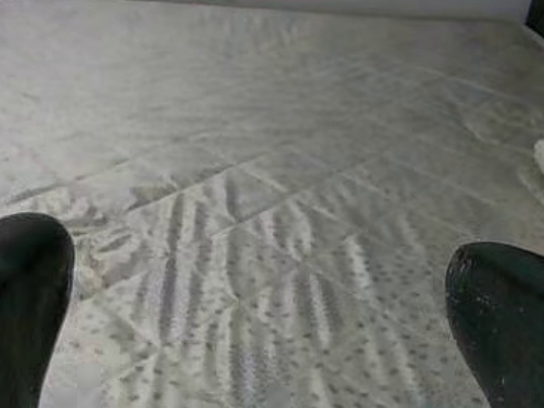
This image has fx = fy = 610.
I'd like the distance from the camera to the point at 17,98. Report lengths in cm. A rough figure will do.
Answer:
90 centimetres.
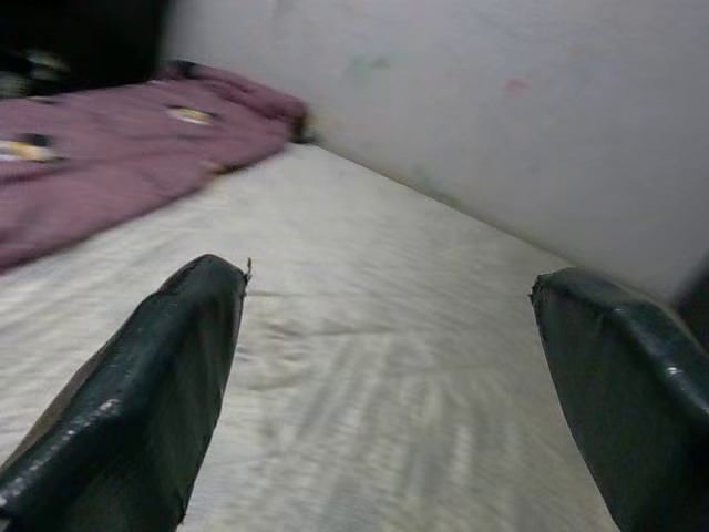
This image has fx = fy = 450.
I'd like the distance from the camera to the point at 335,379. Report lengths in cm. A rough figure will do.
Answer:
64 centimetres.
